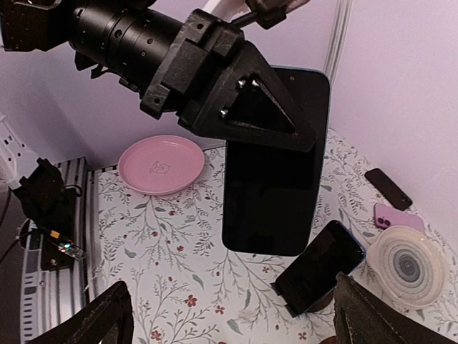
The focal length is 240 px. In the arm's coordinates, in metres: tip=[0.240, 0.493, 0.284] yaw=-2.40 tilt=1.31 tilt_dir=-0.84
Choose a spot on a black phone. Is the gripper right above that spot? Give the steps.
Black phone: at (270, 183)
Going straight down, the gripper lands: below the image
Offset right in the image ≈ 0.029 m
Offset up in the image ≈ 0.088 m
Image right, in the arm's axes = (cos(yaw), sin(yaw)) = (cos(-2.40), sin(-2.40)) = (-0.737, -0.675)
Image up, in the arm's axes = (-sin(yaw), cos(yaw)) = (0.675, -0.737)
Move = offset right × image right + offset up × image up = 0.029 × (-0.737, -0.675) + 0.088 × (0.675, -0.737) = (0.038, -0.084) m
New position = tip + move = (0.240, 0.493) + (0.038, -0.084) = (0.278, 0.409) m
Distance to move = √(0.038² + (-0.084)²) = 0.092 m
Lined up (within 0.02 m)? 0.092 ≥ 0.02, so no
